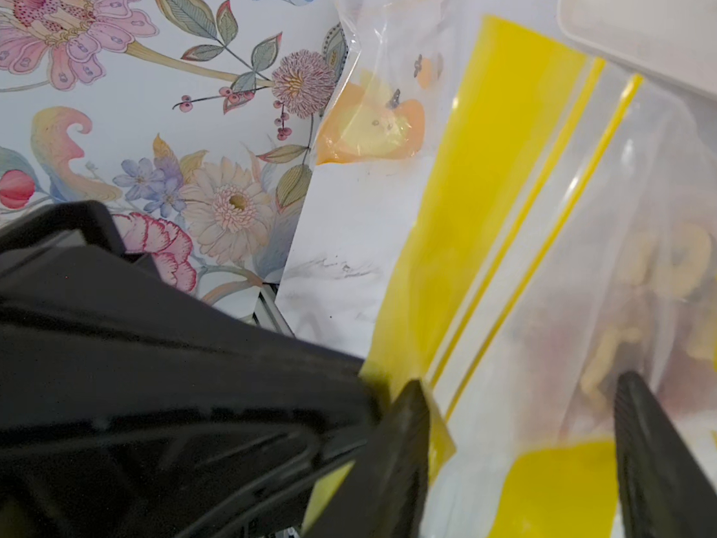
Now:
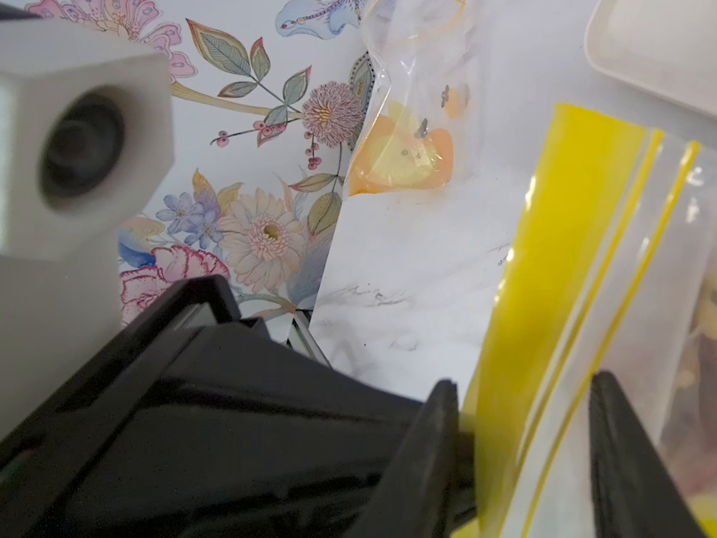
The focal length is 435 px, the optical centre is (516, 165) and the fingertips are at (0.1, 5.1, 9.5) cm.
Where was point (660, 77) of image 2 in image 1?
[634, 47]
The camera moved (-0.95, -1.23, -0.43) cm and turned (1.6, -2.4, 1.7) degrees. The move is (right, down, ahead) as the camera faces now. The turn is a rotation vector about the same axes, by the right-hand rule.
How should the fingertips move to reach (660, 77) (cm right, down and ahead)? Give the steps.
In image 1: (634, 47)
Lens distortion: small
Without the rotation = (634, 47) rotated by (-1.6, 2.4, -1.7) degrees = (649, 55)
Shift in y = 55 − 77 = -22 px
Pixels from centre = 55 − 165 = -110 px
Depth = (focal length × move down − pixels from centre × move ahead) ÷ shift = (435 × (-1.23) − (-110) × (-0.43)) ÷ (-22) = (-535.05 − 47.3) ÷ (-22) = -582.35 ÷ (-22) = 26.5 cm
Right of the camera ≈ 8.8 cm
Down from the camera ≈ -5.0 cm
Offset = (right, down, depth) − fingertips = (8.8, -5.0, 26.5) − (0.1, 5.1, 9.5) = (8.7, -10.1, 17.0) cm
Between the fingers? no
